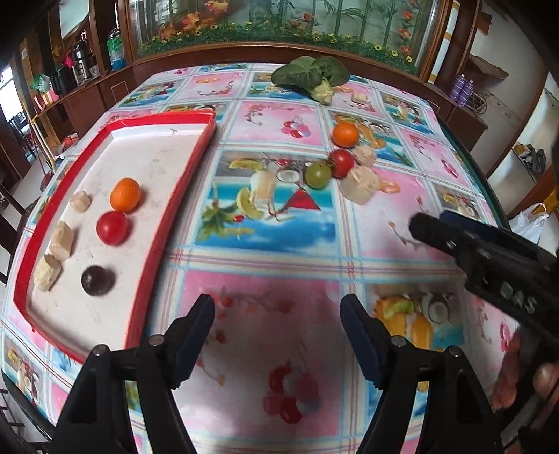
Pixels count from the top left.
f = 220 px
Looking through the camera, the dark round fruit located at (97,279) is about 4.9in away.
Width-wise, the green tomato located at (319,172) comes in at 1.0in.
